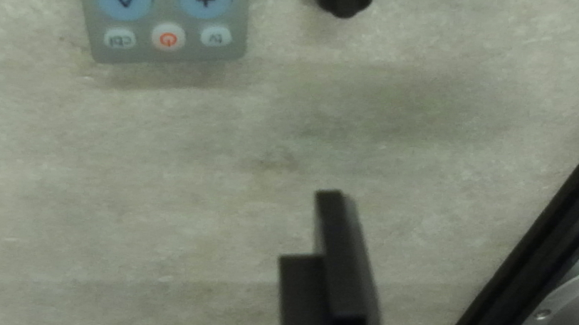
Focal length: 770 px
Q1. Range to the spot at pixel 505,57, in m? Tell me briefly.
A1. The distance between the lens and the spot at pixel 505,57 is 0.281 m.

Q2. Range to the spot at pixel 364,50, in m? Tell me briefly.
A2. The distance between the lens and the spot at pixel 364,50 is 0.270 m.

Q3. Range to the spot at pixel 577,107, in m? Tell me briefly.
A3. The distance between the lens and the spot at pixel 577,107 is 0.304 m.

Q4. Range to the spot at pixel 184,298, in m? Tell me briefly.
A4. The distance between the lens and the spot at pixel 184,298 is 0.371 m.

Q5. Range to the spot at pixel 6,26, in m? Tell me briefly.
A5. The distance between the lens and the spot at pixel 6,26 is 0.245 m.

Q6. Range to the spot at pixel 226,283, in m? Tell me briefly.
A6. The distance between the lens and the spot at pixel 226,283 is 0.366 m.

